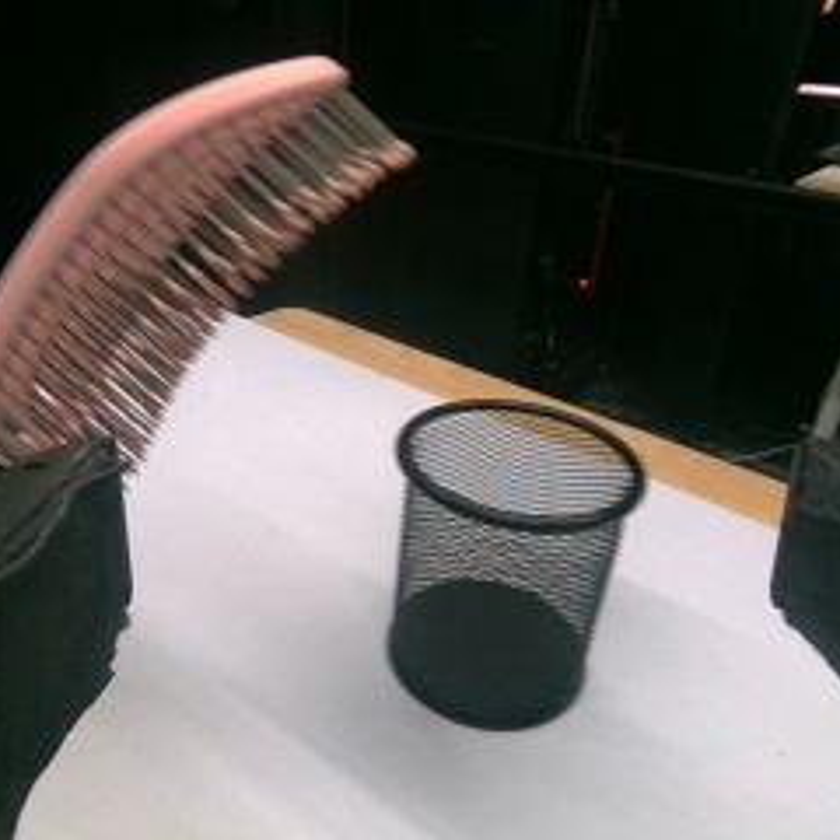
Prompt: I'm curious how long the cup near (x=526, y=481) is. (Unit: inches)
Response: 5.0 inches.

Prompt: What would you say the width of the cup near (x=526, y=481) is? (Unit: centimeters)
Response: Just about 7.4 centimeters.

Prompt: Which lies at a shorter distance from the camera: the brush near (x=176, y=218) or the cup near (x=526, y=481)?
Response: That would be the brush.

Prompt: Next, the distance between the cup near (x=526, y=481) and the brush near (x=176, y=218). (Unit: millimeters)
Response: About 197 millimeters, straight-line.

